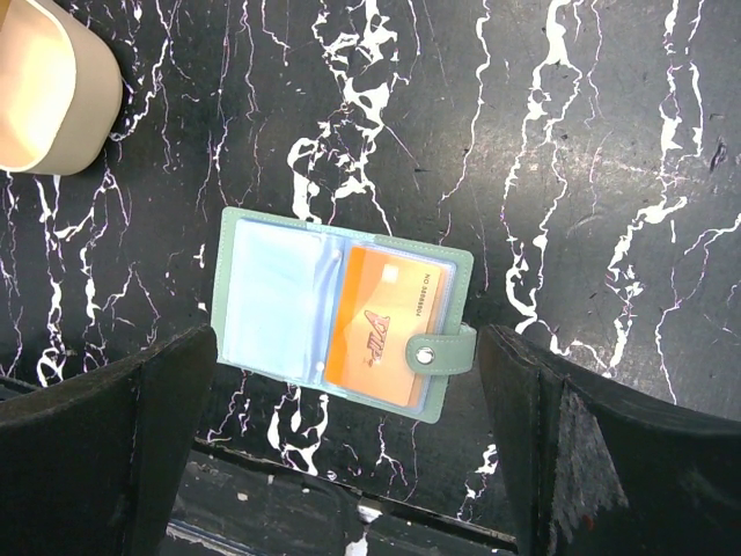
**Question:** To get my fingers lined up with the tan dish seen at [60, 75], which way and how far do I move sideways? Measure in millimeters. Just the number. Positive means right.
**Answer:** -203

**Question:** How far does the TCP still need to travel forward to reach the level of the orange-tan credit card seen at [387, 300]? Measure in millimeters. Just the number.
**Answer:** 78

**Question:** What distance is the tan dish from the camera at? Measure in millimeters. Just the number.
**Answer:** 312

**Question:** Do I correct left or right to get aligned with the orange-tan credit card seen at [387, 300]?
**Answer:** right

